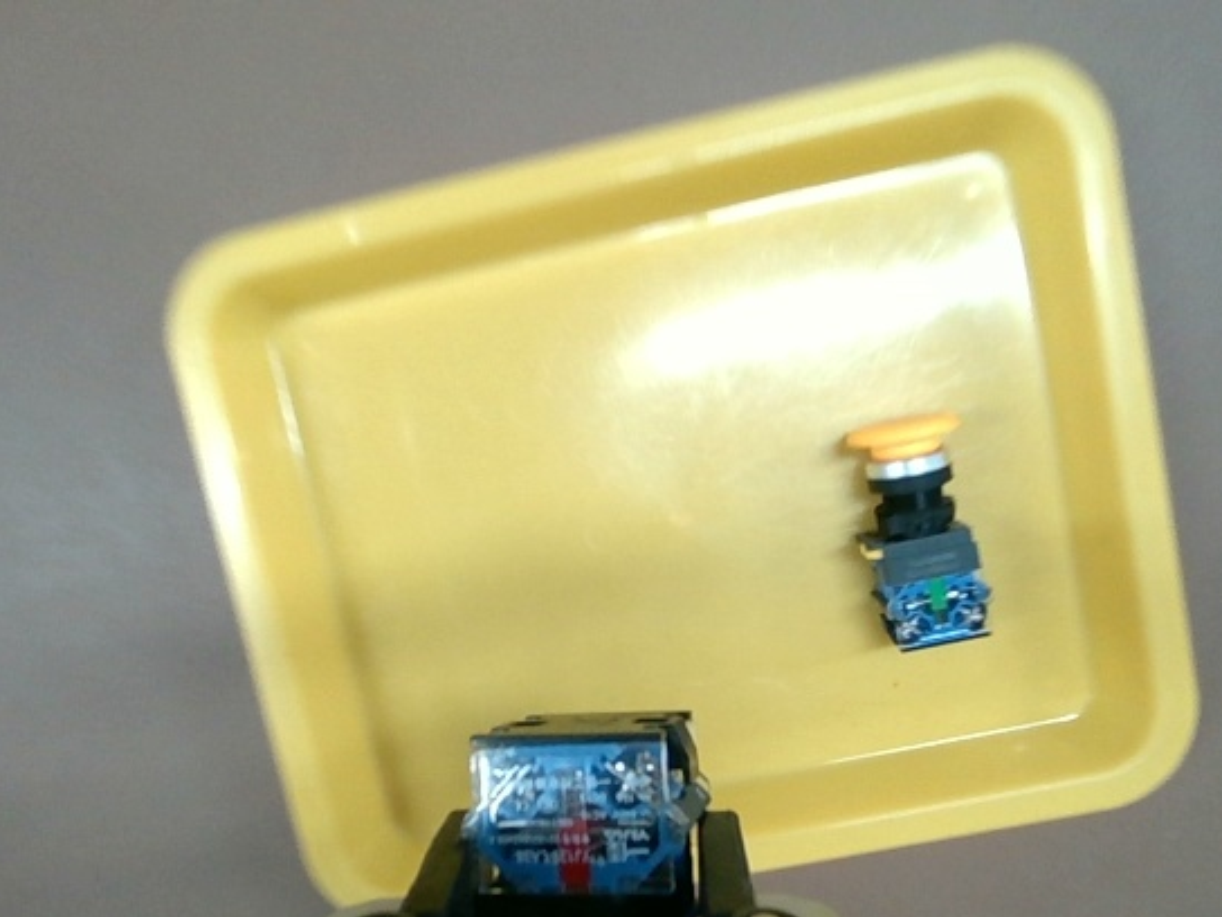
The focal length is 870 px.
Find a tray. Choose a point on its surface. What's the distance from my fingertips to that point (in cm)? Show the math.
Where the fingertips would meet: pixel (592, 859), depth ≈ 16.4 cm
Tray: pixel (522, 414), depth ≈ 33.2 cm
Ahead = object depth - fingertip depth = 33.2 - 16.4 = 16.8 cm
Right of the fingertips ≈ -3.8 cm
Down from the fingertips ≈ -10.9 cm
Straight-line distance = √(ahead² + right² + down²) = √(16.8² + (-3.8)² + (-10.9)²) = 20.4 cm
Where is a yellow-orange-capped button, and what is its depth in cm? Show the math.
Position in the image: (917, 437)
Edge pixels: (851, 449), (955, 428)
Apparent span = √((955 - 851)² + (449 - 428)²) = 106 px
True span ≈ 3.5 cm
Distance from the camera = focal length · true span / apparent span = 870 · 3.5 / 106 = 28.7 cm
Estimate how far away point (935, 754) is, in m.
0.334
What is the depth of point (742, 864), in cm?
13.8
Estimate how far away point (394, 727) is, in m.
0.351
